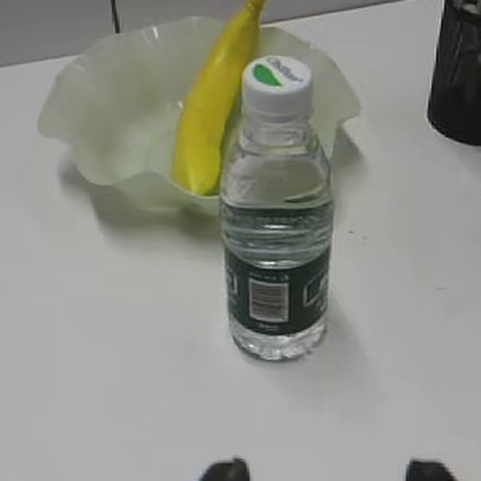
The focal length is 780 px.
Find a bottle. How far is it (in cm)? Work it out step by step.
Pixel: (277, 216)
Edges: (221, 207), (333, 207)
Size in pixels = 333 - 221 = 112 px
Real size ≈ 5.6 cm
Depth = focal length * real size / size in pixels = 780 * 5.6 / 112 = 39.0 cm
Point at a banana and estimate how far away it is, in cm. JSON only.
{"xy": [214, 82], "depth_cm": 56.7}
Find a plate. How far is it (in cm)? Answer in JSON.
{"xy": [107, 112], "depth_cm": 58.1}
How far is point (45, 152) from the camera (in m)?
0.584
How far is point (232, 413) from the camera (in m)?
0.430
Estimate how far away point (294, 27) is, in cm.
72.5
